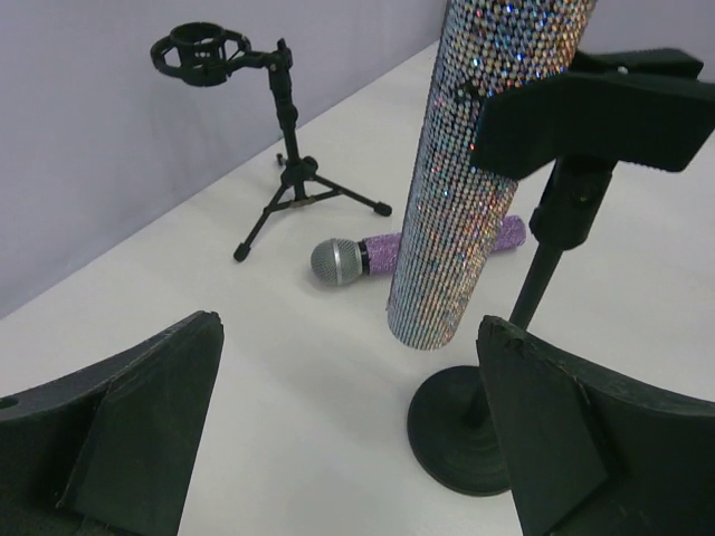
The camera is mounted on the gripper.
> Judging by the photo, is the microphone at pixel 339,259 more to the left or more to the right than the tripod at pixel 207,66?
right
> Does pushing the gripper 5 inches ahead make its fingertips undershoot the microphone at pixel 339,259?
yes
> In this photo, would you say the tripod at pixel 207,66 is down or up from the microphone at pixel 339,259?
up
